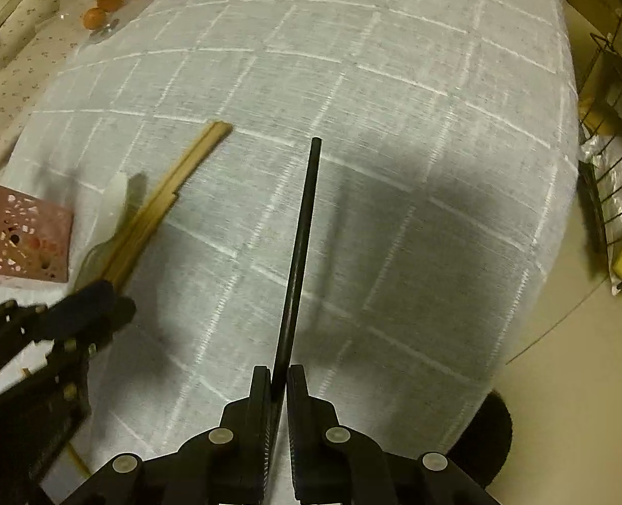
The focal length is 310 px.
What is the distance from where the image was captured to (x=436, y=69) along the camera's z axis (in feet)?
0.540

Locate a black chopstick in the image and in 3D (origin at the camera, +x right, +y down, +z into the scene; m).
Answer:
[303, 243], at (-0.003, -0.004, 0.134)

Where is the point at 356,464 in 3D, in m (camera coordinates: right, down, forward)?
(0.012, 0.049, 0.061)

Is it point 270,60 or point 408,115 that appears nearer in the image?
point 408,115

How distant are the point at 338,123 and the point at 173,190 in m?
0.110

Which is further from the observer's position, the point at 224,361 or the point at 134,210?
the point at 134,210

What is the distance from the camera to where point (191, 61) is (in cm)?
21.5

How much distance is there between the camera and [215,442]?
0.219 ft

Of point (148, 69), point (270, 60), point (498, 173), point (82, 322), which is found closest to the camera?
point (82, 322)

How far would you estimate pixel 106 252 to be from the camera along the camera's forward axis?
193 mm

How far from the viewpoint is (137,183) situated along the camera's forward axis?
201 millimetres

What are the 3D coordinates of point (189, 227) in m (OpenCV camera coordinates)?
(-0.074, -0.017, 0.181)

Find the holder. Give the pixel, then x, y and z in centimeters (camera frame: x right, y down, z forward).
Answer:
(20, 238), at (-21.8, -2.1, 16.0)

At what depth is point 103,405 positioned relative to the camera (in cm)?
17.5

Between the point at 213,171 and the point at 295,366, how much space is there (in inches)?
5.15

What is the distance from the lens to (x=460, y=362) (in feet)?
0.436

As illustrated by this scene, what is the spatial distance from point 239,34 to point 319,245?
0.196m

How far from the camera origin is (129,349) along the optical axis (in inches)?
6.98

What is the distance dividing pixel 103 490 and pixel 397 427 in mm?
132
